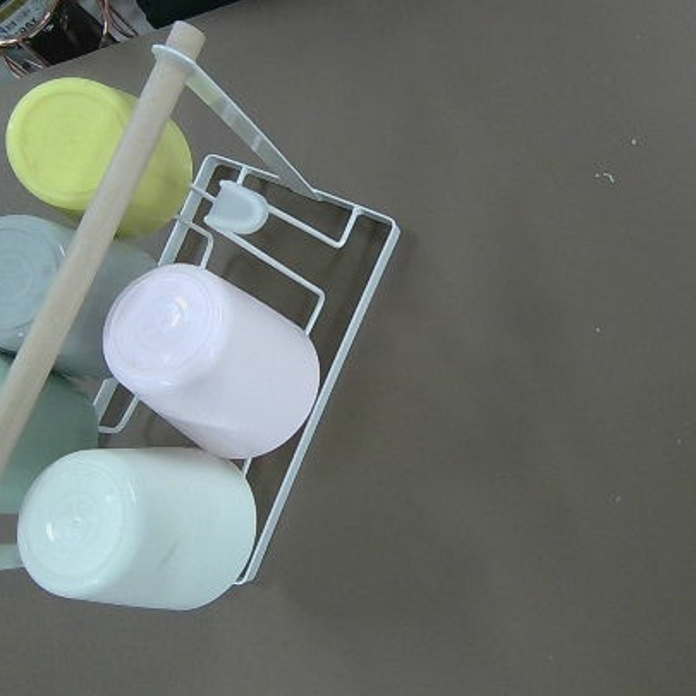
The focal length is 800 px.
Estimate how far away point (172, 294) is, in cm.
32.5
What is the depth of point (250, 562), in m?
0.458
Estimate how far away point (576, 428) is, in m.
0.450
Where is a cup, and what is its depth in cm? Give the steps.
Pixel: (138, 528)
Opposite edges: (18, 529), (255, 529)
Span in pixels = 255 - 18 = 237 px
True span: about 10.0 cm
Distance = focal length * true span / span in pixels = 800 * 10.0 / 237 = 33.8 cm
